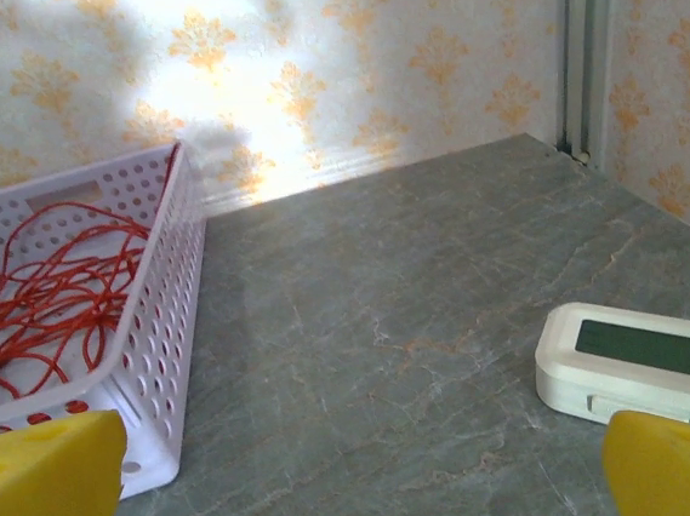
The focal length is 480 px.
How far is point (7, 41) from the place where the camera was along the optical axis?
409mm

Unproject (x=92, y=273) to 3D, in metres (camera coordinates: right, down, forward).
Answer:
(-0.219, 0.013, 0.418)

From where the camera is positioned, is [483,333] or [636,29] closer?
[483,333]

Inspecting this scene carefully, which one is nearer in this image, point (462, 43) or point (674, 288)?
point (674, 288)

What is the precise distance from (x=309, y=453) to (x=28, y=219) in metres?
0.390

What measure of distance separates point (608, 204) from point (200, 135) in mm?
369

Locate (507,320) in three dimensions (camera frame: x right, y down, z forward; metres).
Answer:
(0.096, 0.037, 0.276)

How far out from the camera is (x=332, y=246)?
39.4 cm

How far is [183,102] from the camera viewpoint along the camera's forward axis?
1.478 ft

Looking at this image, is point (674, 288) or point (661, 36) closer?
point (674, 288)

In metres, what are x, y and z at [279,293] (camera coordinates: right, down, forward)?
(-0.048, 0.026, 0.353)

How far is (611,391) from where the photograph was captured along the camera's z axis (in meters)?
0.197

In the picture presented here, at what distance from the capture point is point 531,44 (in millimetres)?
460

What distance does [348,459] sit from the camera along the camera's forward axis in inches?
8.81

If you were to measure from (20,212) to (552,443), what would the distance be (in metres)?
0.492

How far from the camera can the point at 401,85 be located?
46.6 centimetres

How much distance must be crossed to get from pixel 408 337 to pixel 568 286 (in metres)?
0.105

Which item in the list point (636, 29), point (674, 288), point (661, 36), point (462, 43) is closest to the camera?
point (674, 288)

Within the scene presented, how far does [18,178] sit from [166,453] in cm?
37.4

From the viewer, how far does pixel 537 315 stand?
274 millimetres

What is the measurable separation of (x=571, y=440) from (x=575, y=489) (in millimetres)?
23

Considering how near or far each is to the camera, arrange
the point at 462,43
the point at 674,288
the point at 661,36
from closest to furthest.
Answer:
1. the point at 674,288
2. the point at 661,36
3. the point at 462,43

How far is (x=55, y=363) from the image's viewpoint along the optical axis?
0.321 meters
